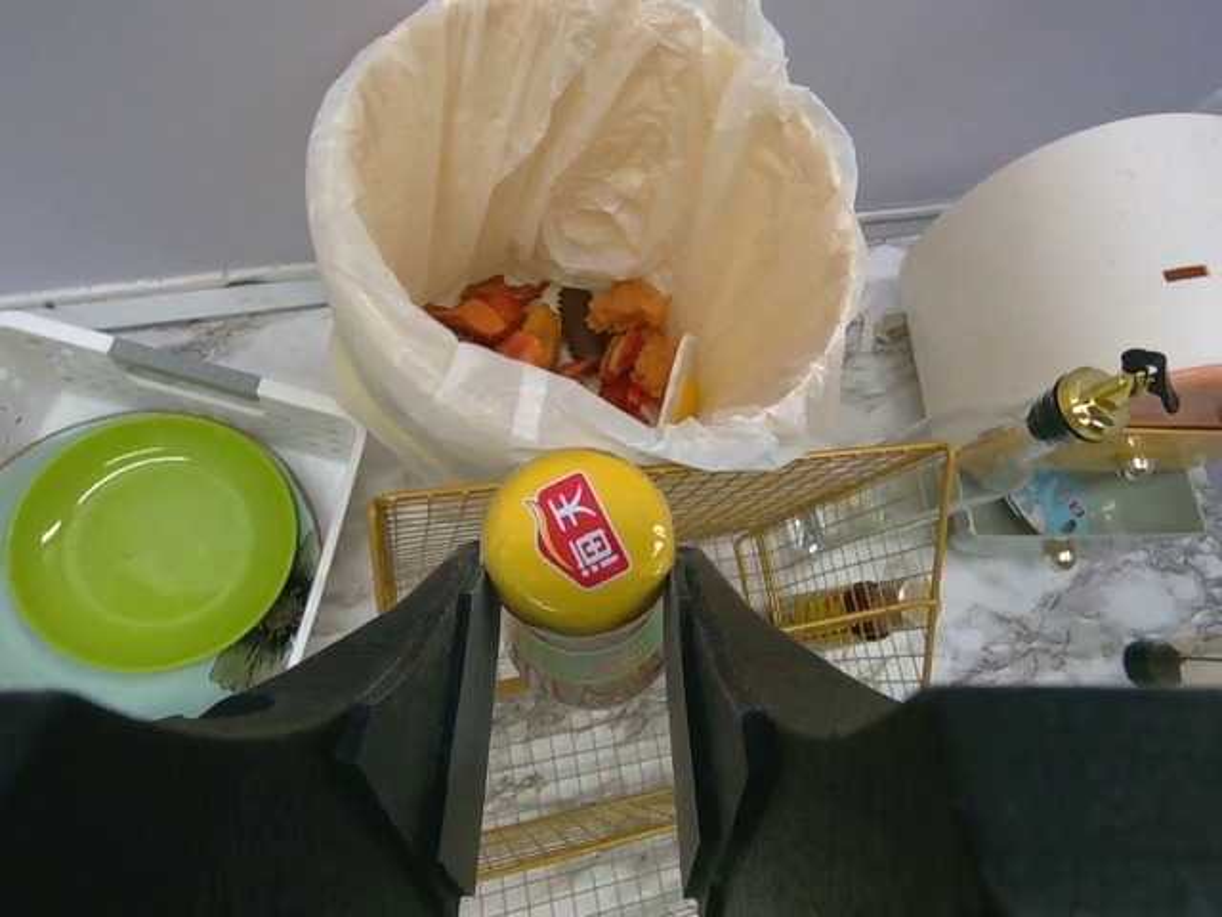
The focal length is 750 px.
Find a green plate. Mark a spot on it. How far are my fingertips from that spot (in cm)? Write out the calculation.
Where the fingertips would meet: at (583, 562), depth ≈ 14.9 cm
Green plate: at (155, 533), depth ≈ 44.3 cm
Forward = object depth - fingertip depth = 44.3 - 14.9 = 29.4 cm
Right of the fingertips ≈ -26.9 cm
Down from the fingertips ≈ 2.1 cm
Total distance = sqrt(forward^2 + right^2 + down^2) = sqrt(29.4^2 + (-26.9)^2 + 2.1^2) = 39.9 cm
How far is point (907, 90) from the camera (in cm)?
52.4
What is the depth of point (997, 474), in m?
0.400
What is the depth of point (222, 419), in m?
0.468
